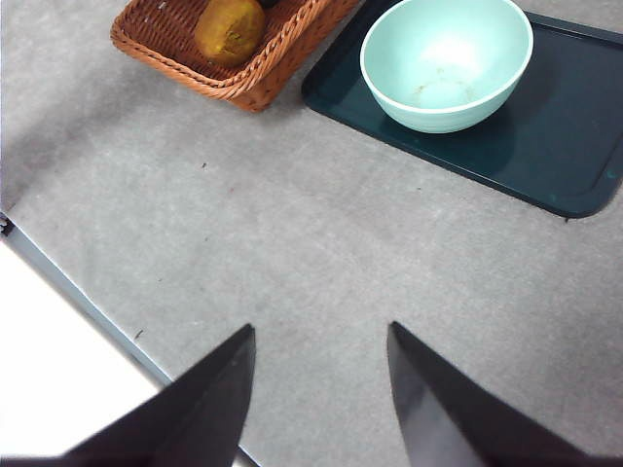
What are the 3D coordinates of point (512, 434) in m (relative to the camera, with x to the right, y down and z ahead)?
(0.031, 0.032, 0.070)

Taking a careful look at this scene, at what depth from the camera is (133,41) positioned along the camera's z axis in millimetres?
414

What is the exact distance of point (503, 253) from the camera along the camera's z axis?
1.003ft

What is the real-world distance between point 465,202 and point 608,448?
0.17 meters

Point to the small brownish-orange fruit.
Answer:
(231, 27)

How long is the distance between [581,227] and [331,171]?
7.40 inches

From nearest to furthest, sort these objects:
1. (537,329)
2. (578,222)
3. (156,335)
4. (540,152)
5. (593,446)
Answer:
(593,446), (537,329), (578,222), (540,152), (156,335)

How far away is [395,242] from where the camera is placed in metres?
0.33

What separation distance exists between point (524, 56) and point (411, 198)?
0.402ft

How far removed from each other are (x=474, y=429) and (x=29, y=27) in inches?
28.67

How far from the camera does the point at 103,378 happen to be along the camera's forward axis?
1.126 ft

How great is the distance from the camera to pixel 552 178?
12.39 inches

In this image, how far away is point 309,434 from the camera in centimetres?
29.0

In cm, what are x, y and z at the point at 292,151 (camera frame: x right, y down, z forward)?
(-2.4, -7.2, 38.9)

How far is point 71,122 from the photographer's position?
48.1 cm

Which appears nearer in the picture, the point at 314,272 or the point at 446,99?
the point at 314,272

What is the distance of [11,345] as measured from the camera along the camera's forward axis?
1.236 ft

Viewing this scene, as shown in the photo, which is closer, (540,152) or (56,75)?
(540,152)
